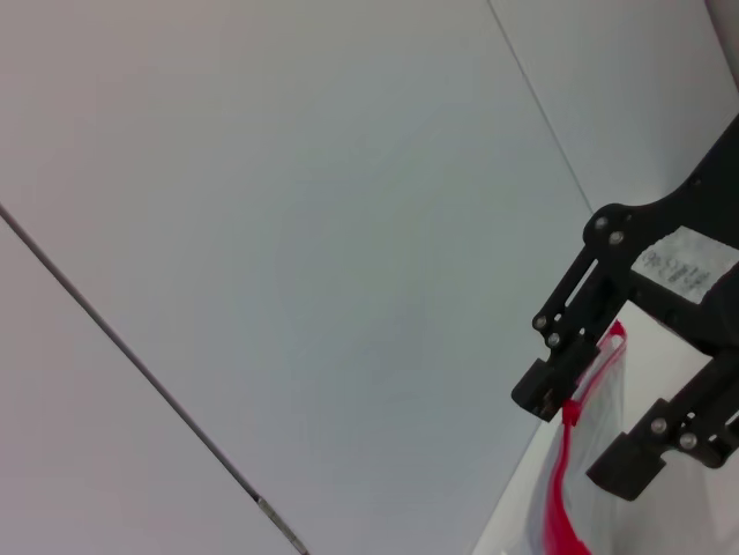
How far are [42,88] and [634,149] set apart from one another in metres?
0.539

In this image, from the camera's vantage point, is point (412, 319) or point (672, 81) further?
point (672, 81)

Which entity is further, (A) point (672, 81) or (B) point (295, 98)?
(A) point (672, 81)

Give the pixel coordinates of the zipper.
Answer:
[557,509]

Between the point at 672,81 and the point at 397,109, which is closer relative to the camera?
the point at 397,109

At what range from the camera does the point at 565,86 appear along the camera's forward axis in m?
0.608

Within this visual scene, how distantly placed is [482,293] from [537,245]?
0.081 meters

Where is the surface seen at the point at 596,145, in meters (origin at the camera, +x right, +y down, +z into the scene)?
(0.210, -0.122, 0.636)

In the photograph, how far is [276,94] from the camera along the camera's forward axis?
418 mm

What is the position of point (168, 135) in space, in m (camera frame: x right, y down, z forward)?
(-0.102, -0.076, 0.372)

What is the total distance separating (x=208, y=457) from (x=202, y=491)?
0.018 meters

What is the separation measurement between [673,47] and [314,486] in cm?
59.6

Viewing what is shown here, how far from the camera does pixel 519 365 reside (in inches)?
21.79

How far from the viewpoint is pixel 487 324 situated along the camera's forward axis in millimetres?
533

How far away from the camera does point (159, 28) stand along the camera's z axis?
0.371 m

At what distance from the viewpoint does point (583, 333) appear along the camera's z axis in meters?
0.267

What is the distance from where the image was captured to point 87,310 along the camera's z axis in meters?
0.343

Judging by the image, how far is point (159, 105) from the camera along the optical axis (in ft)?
1.213
